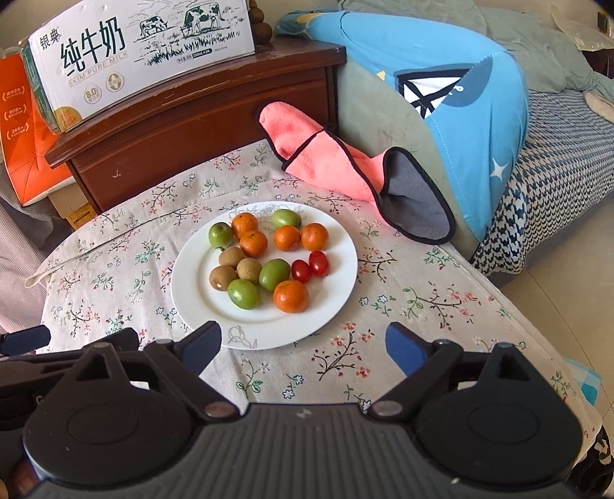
Of the spot at pixel column 216, row 103 and the lone orange at column 291, row 296, the one sitting further away is the spot at pixel column 216, row 103.
The distance from the camera to the spot at pixel column 386, row 189 is 14.2 inches.
Between the spot at pixel column 323, row 27 and the white plate at column 338, row 284, the greater distance from the camera belongs to the spot at pixel column 323, row 27.
The range from the camera to the spot at pixel column 294, row 315 is 10.4 inches.
From where the picture was taken, the spot at pixel column 252, row 318 is about 10.6 inches away.
The camera sees the spot at pixel column 476, row 156 at a depth of 9.2 inches.
The range from the camera to the spot at pixel column 274, row 199 is 15.7 inches.
